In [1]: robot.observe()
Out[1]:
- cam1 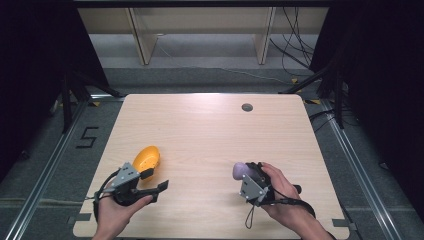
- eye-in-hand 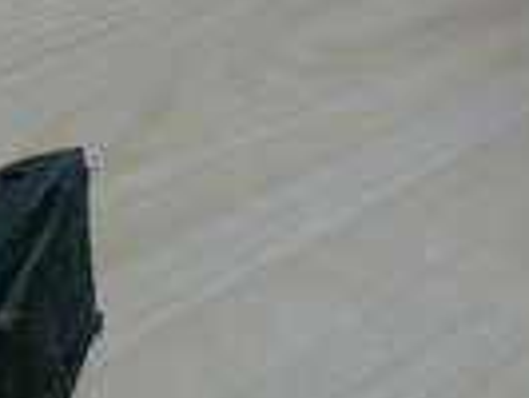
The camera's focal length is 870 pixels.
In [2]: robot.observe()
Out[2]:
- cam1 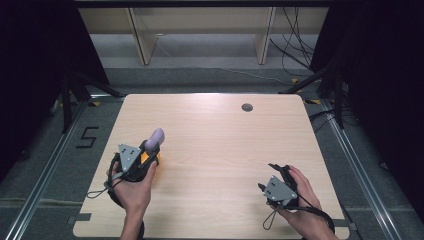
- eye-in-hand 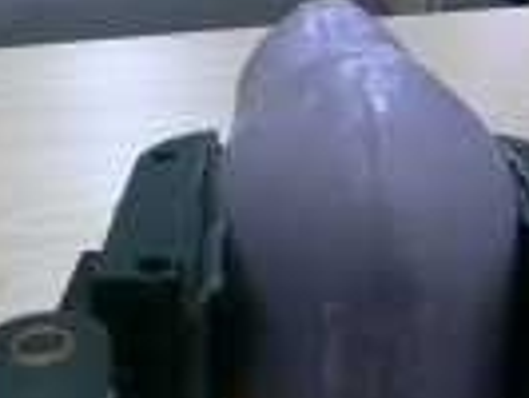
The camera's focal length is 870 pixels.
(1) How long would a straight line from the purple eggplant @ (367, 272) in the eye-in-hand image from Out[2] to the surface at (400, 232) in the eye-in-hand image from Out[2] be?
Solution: 0.005 meters
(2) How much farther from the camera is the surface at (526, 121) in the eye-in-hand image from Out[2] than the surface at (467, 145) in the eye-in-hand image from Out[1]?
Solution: 0.164 meters
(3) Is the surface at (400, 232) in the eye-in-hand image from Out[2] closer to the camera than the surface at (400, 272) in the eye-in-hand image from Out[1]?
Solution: yes
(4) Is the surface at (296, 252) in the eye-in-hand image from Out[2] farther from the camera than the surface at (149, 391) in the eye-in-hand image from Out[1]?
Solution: no
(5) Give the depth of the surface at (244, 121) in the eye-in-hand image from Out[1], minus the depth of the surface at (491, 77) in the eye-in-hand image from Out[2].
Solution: -0.205 meters
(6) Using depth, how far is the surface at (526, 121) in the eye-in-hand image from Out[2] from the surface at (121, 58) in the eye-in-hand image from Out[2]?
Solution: 0.225 meters
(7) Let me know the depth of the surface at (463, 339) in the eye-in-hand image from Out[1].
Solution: 0.230 meters
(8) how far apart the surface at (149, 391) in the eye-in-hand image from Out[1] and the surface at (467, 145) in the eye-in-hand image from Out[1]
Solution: 0.130 meters
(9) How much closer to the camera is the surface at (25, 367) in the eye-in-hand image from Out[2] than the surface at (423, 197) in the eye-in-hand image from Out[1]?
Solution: 0.192 meters
